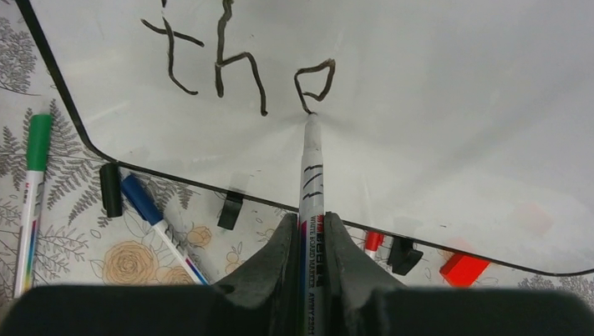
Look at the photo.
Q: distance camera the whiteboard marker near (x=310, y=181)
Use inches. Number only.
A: 5.9
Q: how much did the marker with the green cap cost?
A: Can't tell its price from the photo.
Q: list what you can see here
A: A whiteboard with handwriting on it, a marker held in a dark gripper, green- and blue-capped markers, a loose black cap, black clips, some red items and a floral-patterned surface.
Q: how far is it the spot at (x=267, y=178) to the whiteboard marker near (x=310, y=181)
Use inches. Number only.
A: 4.2
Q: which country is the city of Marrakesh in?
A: Morocco
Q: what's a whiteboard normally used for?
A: It's for writing or drawing things that can be wiped off later.
